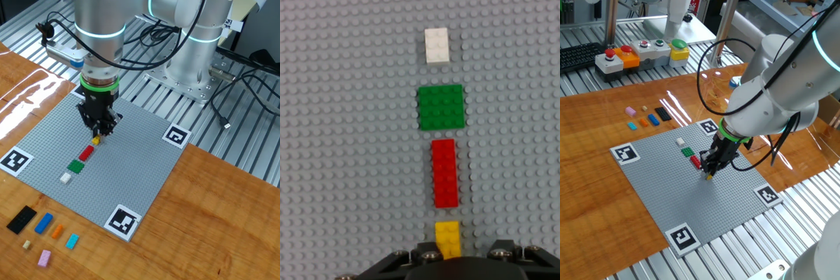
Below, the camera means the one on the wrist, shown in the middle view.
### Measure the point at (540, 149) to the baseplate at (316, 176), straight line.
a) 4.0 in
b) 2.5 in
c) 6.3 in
c) 6.3 in

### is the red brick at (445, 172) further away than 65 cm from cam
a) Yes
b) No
b) No

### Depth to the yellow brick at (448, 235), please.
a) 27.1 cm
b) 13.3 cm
a) 27.1 cm

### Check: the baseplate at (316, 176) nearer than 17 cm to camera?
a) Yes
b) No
b) No

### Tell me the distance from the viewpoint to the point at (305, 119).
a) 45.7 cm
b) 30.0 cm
b) 30.0 cm

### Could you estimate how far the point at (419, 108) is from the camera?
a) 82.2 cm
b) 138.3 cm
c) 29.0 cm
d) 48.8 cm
c) 29.0 cm

